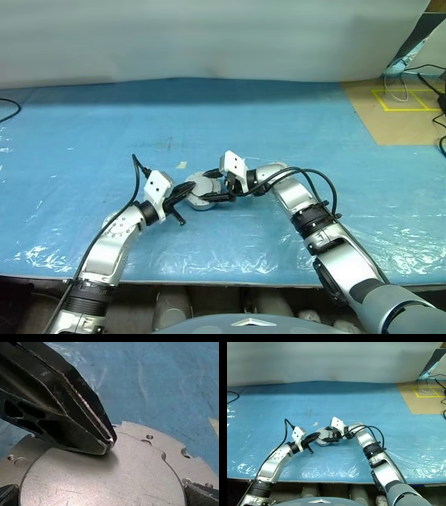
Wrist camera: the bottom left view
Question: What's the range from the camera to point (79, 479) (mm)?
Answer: 100 millimetres

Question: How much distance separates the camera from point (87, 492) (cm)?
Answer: 9.7 centimetres

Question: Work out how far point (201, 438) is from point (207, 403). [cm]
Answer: 3.6 centimetres

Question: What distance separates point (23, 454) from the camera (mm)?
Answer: 112 millimetres

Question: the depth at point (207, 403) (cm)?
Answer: 22.1 centimetres

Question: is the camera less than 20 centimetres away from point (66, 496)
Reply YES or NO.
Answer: YES

